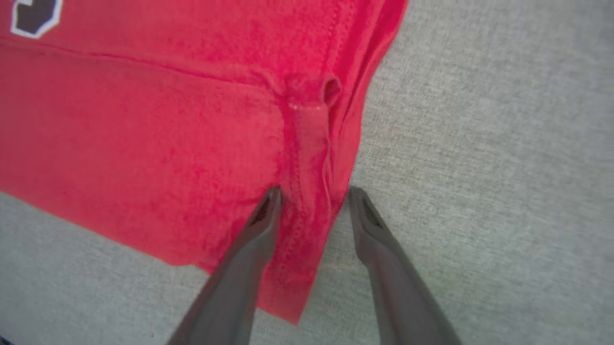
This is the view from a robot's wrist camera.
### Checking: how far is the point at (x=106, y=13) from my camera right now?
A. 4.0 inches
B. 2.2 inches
A

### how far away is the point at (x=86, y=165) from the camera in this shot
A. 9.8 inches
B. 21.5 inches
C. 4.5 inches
C

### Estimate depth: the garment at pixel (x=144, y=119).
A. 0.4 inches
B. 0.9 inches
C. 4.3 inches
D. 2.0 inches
C

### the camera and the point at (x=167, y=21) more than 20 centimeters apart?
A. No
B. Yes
A

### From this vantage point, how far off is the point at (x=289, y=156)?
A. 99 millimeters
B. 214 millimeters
A

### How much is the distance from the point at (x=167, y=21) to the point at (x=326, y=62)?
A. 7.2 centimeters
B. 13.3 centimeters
A

